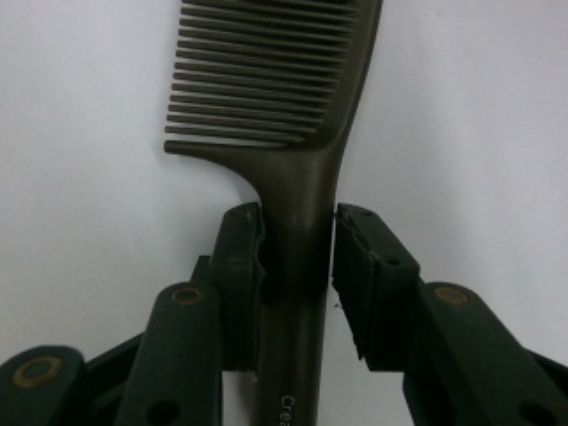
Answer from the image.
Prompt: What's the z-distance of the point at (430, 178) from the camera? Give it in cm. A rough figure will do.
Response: It's 12 centimeters away.

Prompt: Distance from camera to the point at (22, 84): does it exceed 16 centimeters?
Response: no

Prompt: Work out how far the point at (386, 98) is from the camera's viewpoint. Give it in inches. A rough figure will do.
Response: Looks like 4 inches.

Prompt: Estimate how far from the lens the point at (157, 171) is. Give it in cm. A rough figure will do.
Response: Roughly 10 centimeters from the viewpoint.

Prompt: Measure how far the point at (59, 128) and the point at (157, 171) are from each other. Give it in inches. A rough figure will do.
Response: Roughly 1 inch.

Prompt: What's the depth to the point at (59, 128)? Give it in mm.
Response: Maybe 94 millimeters.

